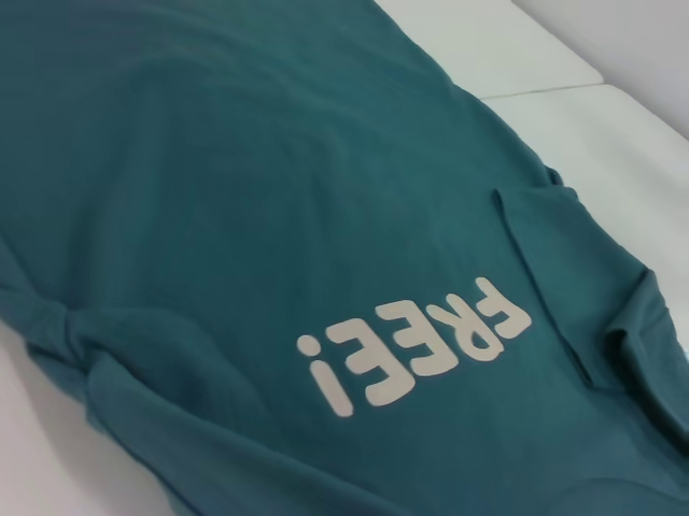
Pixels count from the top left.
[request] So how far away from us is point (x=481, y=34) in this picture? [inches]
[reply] Close to 31.1 inches.
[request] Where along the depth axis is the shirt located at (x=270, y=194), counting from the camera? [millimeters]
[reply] That's 430 millimeters.
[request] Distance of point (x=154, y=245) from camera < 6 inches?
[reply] No
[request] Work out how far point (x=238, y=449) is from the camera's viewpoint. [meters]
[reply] Roughly 0.285 meters.
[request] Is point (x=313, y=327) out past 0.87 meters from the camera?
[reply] No
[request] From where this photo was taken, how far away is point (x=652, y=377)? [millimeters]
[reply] Around 424 millimeters.
